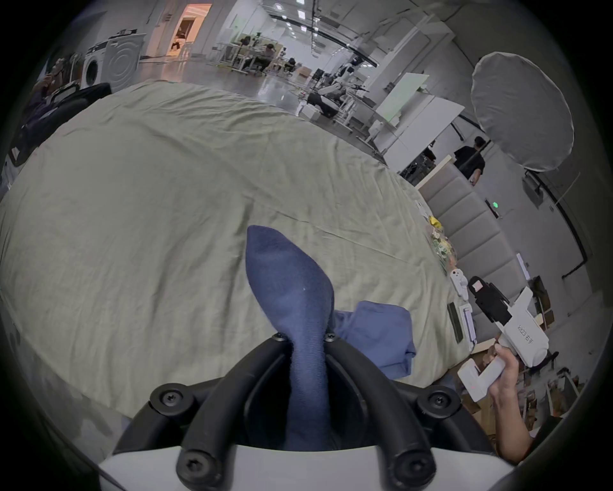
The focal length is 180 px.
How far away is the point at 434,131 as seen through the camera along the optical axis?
1949 millimetres

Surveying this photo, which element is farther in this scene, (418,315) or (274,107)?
(274,107)

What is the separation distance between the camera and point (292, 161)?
0.490 m

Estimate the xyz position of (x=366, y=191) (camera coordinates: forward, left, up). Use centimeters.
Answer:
(63.0, -21.9, 20.2)

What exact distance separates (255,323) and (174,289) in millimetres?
119

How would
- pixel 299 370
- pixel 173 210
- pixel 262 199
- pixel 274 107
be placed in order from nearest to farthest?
pixel 299 370 → pixel 173 210 → pixel 262 199 → pixel 274 107

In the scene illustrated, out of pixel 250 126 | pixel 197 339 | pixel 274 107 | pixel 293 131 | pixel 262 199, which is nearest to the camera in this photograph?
pixel 197 339

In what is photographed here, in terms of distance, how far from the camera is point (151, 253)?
19.4cm

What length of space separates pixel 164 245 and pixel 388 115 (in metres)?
4.212

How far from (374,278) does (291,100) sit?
157.42 inches

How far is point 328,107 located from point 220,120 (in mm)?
3589

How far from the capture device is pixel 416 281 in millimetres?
489

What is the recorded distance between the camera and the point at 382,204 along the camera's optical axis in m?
0.644

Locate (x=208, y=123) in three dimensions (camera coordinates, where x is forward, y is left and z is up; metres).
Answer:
(0.413, 0.294, 0.369)

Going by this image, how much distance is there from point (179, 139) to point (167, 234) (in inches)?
11.12

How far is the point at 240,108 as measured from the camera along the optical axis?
0.561 metres

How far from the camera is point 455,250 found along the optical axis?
0.823 m

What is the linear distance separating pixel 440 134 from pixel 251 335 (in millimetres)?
3122

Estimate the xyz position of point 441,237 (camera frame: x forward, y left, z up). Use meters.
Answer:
(0.714, -0.642, 0.041)

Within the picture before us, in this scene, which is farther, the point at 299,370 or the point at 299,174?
the point at 299,174

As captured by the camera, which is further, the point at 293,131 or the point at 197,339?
the point at 293,131

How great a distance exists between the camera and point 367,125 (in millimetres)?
4087

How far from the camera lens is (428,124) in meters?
2.089
